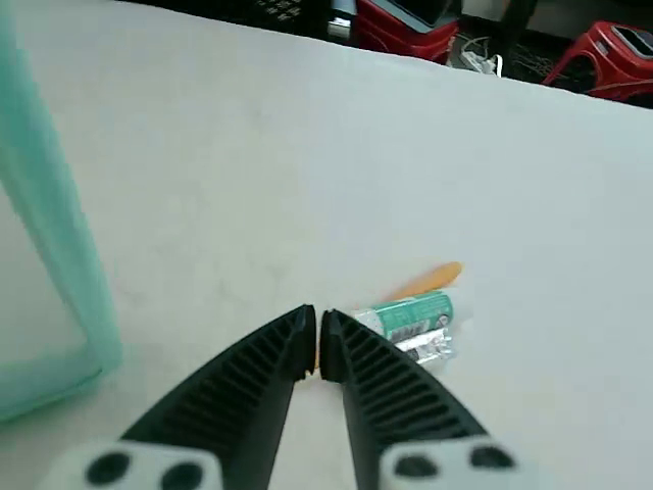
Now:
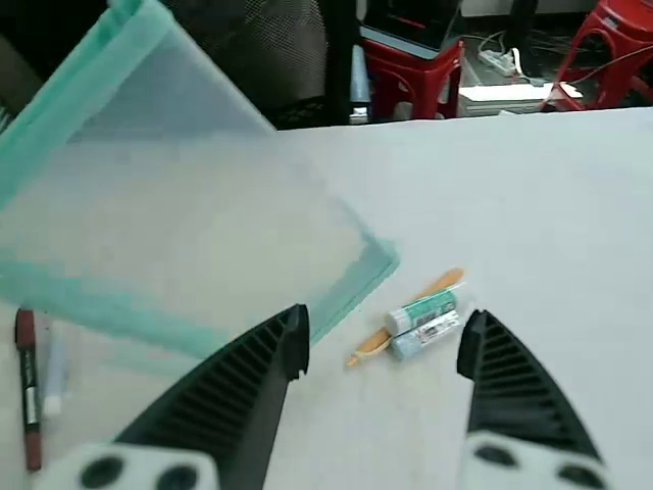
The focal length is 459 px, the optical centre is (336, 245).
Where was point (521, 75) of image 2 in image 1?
hidden
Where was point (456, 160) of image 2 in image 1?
[465, 120]
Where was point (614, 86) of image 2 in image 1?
hidden
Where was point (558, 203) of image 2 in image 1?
[589, 204]
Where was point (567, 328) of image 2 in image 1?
[598, 379]
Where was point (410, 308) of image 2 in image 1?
[385, 313]
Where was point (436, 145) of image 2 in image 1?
[441, 95]
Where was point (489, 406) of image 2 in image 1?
on the gripper
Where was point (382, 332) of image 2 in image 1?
hidden
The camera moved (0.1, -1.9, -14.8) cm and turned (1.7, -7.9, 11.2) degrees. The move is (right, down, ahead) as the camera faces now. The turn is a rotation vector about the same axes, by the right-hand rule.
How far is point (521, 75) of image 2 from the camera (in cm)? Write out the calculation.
In image 1: hidden, so can't triangulate
Depth by eye ≈ 189.1 cm
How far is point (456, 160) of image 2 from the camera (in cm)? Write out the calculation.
In image 1: (465, 120)
Lens distortion: small
Without the rotation = (465, 120) rotated by (-1.7, 7.9, -11.2) degrees = (508, 99)
Shift in y = 99 - 160 = -61 px
Pixels from centre = 99 - 245 = -146 px
Depth = (focal length * move down - pixels from centre * move ahead) / shift = (459 * (-1.9) - (-146) * (-14.8)) / (-61) = (-872.1 - 2160.8) / (-61) = -3032.9 / (-61) = 49.7 cm
